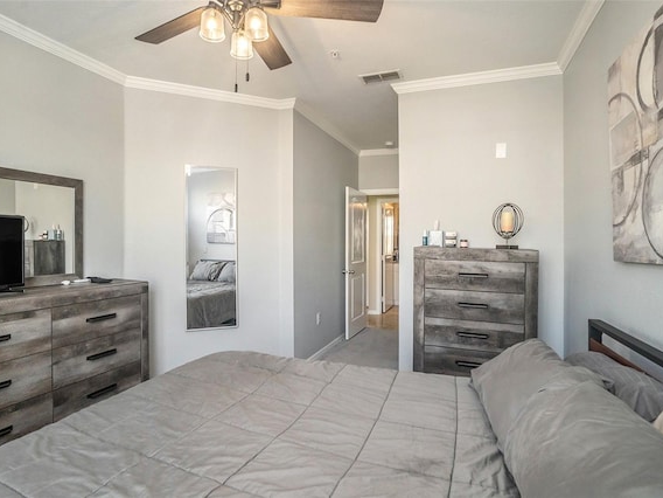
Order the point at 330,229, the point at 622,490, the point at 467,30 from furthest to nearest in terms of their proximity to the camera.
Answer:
the point at 330,229, the point at 467,30, the point at 622,490

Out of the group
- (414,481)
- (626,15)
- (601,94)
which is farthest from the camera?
(601,94)

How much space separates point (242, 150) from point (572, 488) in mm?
3420

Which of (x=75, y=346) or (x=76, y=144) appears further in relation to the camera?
(x=76, y=144)

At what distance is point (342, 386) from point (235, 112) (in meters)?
2.86

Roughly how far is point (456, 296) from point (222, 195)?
90.0 inches

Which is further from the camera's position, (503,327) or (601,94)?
(503,327)

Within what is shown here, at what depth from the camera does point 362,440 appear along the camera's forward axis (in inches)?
46.2

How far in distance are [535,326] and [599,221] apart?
787mm

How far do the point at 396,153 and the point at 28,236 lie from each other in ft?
15.0

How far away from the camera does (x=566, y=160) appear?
2722 mm

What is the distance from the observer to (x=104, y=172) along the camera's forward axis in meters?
2.92

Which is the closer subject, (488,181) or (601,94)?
(601,94)

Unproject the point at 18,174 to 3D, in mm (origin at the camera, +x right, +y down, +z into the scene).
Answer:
(-2068, -489, 2294)

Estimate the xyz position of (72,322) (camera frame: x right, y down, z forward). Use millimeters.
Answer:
(-1607, 454, 2168)

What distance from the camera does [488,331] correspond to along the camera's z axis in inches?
98.4

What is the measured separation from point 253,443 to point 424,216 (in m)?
2.46

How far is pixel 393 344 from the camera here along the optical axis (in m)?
4.73

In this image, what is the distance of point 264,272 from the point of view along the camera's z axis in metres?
3.60

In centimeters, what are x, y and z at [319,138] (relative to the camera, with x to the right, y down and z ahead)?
(-15, -131, 421)

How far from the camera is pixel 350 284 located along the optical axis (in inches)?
194

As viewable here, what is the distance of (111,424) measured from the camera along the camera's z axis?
1.22 metres

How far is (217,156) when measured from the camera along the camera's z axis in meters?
3.40
